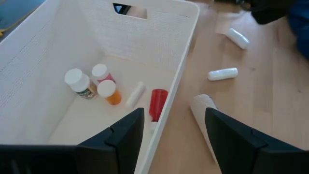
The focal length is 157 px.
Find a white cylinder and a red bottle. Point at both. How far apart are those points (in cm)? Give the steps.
White cylinder: pixel (134, 94), depth ≈ 43.5 cm
Red bottle: pixel (158, 104), depth ≈ 39.4 cm
Difference across the image ≈ 6.9 cm
Depth difference = 43.5 - 39.4 = 4.1 cm
Straight-line distance = sqrt(difference across the image^2 + depth difference^2) = sqrt(6.9^2 + 4.1^2) = 8.0 cm
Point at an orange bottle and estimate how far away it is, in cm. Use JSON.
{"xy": [109, 92], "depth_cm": 37.8}
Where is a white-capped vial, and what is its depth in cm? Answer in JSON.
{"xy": [80, 83], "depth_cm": 37.6}
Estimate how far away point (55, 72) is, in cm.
36.0
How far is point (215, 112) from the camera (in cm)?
9.3
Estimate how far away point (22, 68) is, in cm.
28.8
